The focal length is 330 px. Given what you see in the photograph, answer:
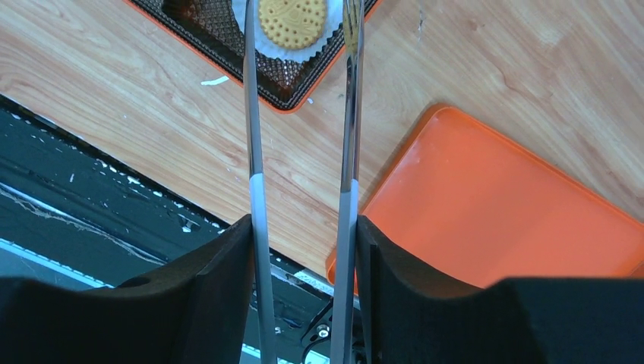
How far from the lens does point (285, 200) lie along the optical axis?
30.2 cm

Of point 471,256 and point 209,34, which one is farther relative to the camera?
point 471,256

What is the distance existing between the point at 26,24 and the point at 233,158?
17.3 centimetres

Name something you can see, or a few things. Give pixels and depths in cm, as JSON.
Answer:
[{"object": "black rail", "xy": [115, 197], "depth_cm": 29.0}, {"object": "golden cookie", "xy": [292, 21], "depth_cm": 23.1}]

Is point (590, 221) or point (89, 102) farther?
point (590, 221)

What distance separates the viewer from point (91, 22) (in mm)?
236

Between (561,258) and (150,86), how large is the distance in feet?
1.436

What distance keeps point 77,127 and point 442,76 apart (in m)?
0.302

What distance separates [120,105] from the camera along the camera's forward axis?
26.0 centimetres

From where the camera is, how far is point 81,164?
27.6 cm

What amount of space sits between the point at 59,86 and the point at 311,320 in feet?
1.048

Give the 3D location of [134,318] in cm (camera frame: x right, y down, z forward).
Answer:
(-2.8, 2.1, 5.0)

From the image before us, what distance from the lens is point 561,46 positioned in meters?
0.265

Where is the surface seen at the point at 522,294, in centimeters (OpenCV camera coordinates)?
(2.1, 1.2, 3.3)

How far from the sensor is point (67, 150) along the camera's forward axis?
0.271 m

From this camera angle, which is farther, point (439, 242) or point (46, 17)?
point (439, 242)

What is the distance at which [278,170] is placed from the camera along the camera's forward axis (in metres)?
0.290

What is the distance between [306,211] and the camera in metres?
0.308
